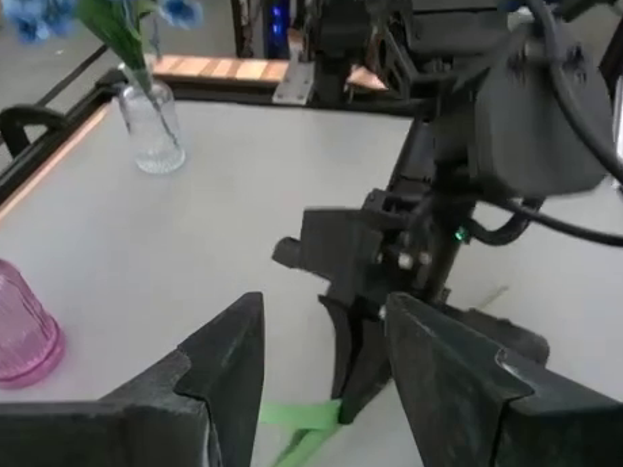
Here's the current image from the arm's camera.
The camera's distance to the spot at pixel (163, 264) comes out to 44.1 centimeters.
Of the spot at pixel (62, 288) and the spot at pixel (440, 125), the camera is farther from the spot at pixel (62, 288).
The spot at pixel (29, 260) lies at a distance from the spot at pixel (62, 288) of about 6.3 centimeters.
